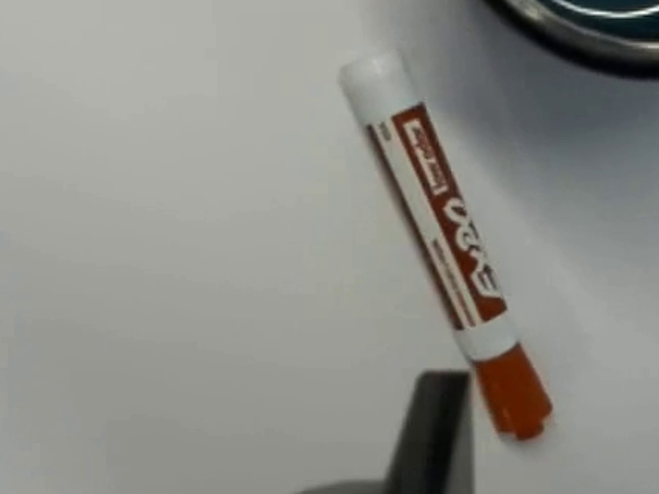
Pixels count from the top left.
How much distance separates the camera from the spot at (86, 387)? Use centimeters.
35.3 cm
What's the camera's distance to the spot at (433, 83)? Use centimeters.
32.6 cm
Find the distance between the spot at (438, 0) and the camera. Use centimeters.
32.3 cm
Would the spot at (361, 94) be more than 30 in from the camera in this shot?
nope
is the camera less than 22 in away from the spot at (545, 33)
yep
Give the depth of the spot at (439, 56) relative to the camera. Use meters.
0.325 m
